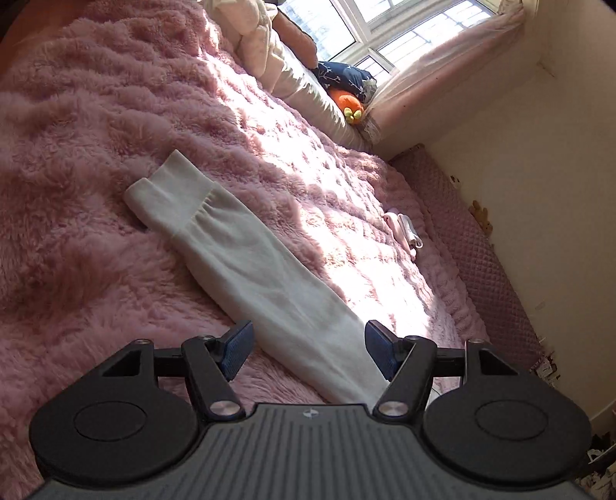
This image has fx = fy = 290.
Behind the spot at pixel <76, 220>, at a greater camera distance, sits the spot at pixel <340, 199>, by 0.60 meters.
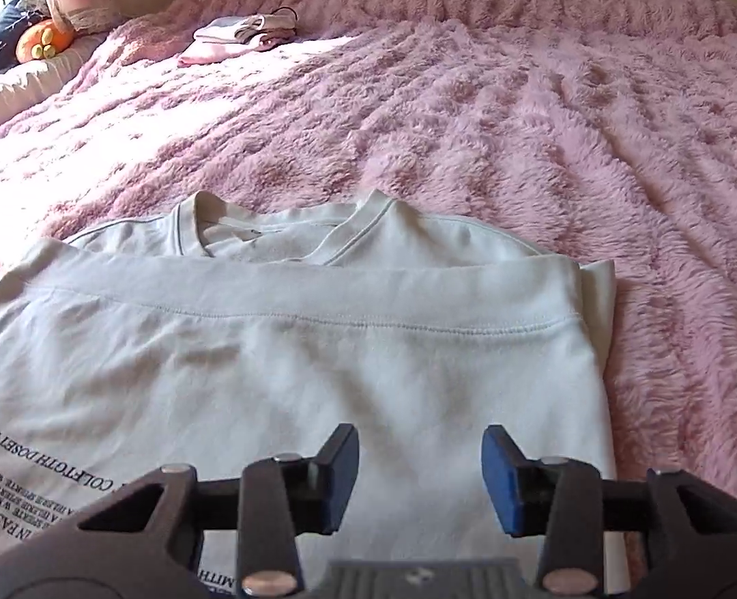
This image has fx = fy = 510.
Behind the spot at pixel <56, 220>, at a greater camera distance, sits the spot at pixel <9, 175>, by 0.19 meters.
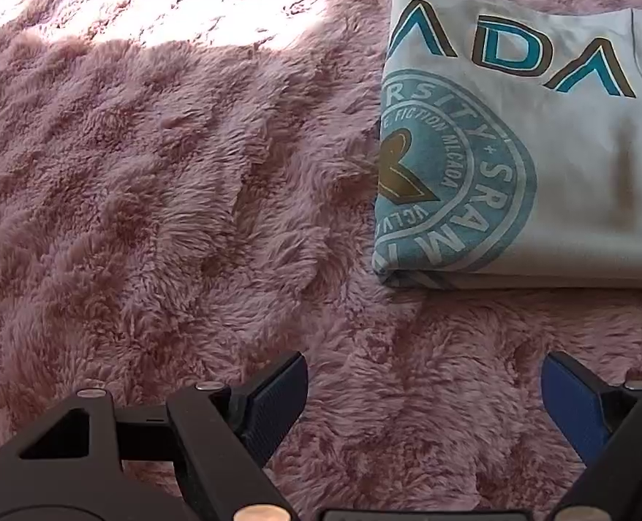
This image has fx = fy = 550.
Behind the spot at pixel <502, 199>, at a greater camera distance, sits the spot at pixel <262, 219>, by 0.05 meters.
